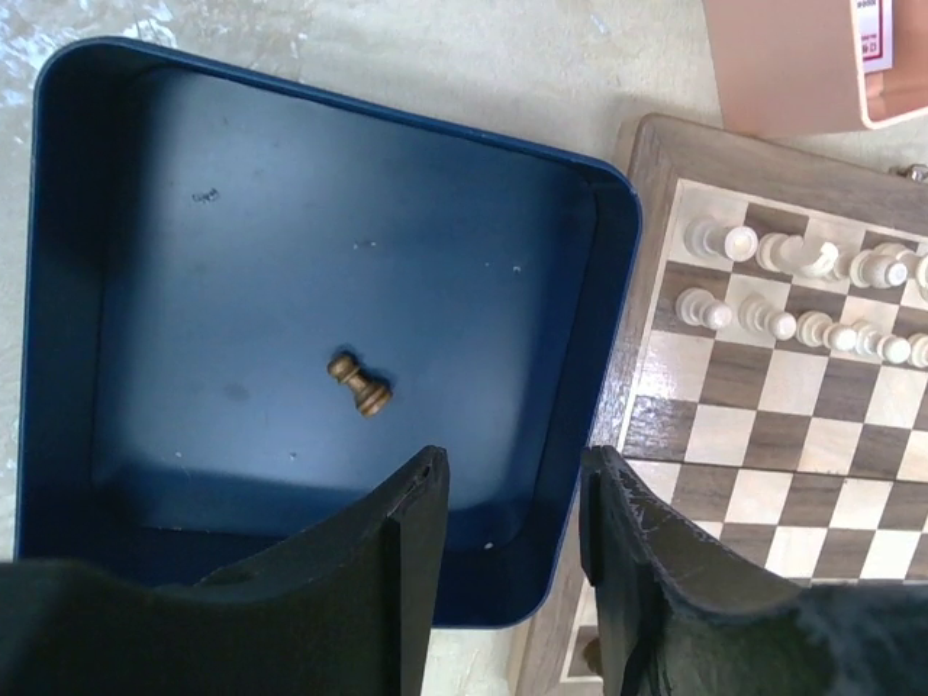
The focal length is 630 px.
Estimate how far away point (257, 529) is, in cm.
26.9
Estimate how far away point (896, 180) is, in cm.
27.4
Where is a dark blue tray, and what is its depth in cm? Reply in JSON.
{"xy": [279, 224], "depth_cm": 24.0}
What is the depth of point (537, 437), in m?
0.29
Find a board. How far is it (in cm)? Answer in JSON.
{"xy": [860, 470], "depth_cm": 31.2}
